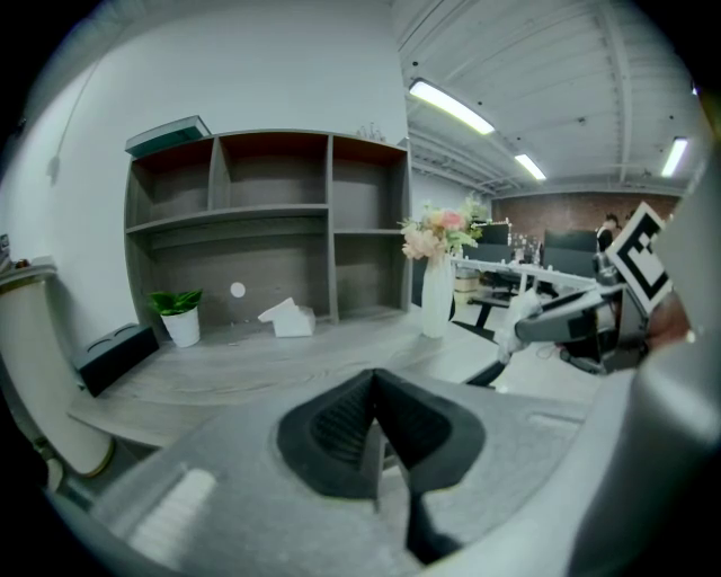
the surface at x=505, y=357–the surface at x=471, y=233 distance:
0.26 m
camera range to the surface at x=341, y=269:
0.58 m
farthest of the surface at x=505, y=357 and the surface at x=269, y=277:
the surface at x=269, y=277
depth reading for the surface at x=281, y=348:
0.36 m
nearest pick (the surface at x=430, y=325, the surface at x=471, y=233):
the surface at x=471, y=233
